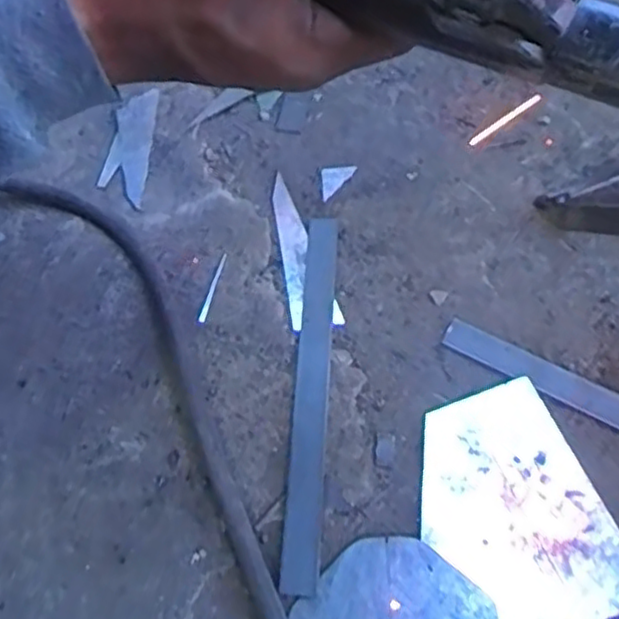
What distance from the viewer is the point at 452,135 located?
626 mm

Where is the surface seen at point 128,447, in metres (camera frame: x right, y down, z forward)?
(-0.125, 0.095, 0.485)

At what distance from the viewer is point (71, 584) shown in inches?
17.23

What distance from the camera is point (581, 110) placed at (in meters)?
0.64

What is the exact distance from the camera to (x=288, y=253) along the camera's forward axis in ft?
1.84

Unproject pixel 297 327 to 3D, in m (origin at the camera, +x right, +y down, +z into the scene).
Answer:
(-0.009, 0.013, 0.526)

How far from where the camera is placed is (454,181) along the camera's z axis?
1.953 ft

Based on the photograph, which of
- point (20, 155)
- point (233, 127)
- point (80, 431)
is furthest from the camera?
point (233, 127)

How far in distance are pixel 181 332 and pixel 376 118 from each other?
27.0cm

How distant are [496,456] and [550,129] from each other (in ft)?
1.02

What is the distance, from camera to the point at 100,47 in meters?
0.24

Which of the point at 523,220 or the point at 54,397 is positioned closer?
the point at 54,397

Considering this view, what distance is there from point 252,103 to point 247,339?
25.0 centimetres

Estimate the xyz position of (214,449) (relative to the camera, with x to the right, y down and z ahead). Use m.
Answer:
(-0.064, 0.094, 0.470)

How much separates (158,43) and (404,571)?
33.2cm

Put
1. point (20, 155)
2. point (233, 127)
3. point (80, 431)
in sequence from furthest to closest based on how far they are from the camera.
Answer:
point (233, 127), point (80, 431), point (20, 155)

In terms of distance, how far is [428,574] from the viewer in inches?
16.79

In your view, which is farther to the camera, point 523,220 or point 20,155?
point 523,220

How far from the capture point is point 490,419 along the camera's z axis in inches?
18.84

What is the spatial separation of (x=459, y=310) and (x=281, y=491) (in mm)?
190

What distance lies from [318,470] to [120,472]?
135 mm

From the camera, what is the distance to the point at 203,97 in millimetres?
659

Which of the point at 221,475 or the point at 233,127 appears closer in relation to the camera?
the point at 221,475
